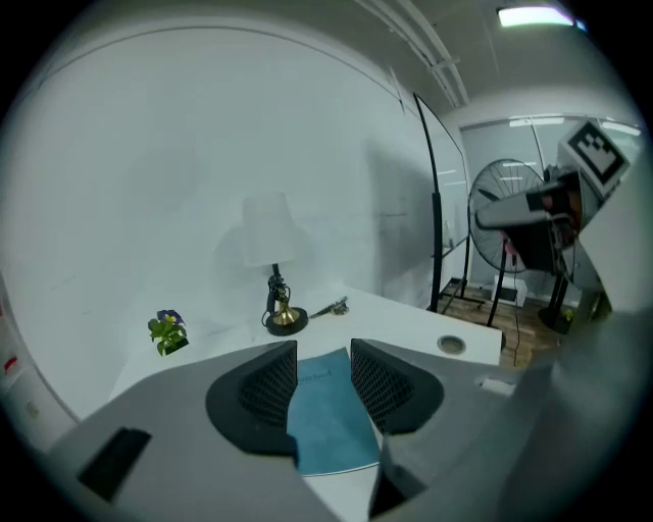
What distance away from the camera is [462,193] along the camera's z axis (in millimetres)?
1074

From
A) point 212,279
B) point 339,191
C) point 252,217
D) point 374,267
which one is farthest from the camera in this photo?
point 374,267

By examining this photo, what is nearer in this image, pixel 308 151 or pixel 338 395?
pixel 338 395

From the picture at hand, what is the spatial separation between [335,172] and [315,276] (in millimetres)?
470

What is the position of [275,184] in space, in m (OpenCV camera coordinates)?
(-0.180, -0.272, 0.498)

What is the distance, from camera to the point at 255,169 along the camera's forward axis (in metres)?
0.451

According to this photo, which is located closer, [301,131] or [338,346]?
[338,346]

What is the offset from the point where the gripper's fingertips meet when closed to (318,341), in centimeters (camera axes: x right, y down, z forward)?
(-2.9, 15.8, 26.4)

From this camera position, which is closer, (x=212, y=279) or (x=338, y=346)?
(x=338, y=346)

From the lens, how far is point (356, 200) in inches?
28.40

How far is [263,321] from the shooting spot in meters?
0.482

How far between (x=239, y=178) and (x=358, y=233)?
563 millimetres

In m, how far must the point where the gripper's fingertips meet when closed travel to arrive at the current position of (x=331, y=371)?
0.219

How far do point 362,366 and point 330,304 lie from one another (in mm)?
478

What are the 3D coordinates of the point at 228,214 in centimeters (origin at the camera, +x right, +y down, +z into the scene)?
(-30.9, -14.4, 42.3)

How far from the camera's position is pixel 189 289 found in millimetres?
370

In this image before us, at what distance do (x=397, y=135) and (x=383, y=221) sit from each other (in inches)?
30.27

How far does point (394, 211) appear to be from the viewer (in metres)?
0.918

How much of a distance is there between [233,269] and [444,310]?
6.035 ft

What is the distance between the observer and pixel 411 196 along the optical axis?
3.456 feet

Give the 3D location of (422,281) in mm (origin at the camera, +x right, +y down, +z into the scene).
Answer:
(896, 202, 1295)

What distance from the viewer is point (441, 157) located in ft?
2.149

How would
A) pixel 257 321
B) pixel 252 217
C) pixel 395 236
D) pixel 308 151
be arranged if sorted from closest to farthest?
pixel 252 217, pixel 257 321, pixel 308 151, pixel 395 236

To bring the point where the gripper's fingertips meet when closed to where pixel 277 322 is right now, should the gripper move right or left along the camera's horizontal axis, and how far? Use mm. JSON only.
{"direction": "left", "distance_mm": 158}

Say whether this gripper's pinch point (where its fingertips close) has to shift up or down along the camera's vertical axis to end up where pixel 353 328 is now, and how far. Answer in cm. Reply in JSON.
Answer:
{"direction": "down", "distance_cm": 13.7}

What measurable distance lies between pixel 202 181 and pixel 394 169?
1.061 m

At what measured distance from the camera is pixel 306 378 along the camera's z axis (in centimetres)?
24.8
